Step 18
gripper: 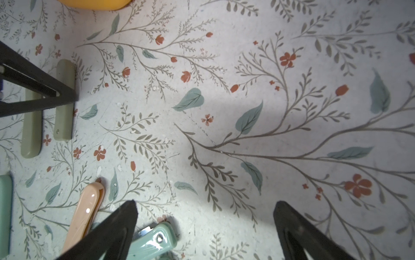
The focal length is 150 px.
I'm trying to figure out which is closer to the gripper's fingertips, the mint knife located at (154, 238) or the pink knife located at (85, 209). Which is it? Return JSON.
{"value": "mint knife"}
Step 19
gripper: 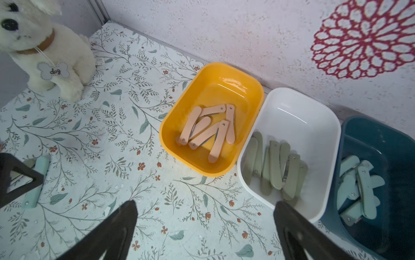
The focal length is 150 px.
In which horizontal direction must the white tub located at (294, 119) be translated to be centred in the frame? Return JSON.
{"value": "left"}
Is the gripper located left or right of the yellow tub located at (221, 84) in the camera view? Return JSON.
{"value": "left"}
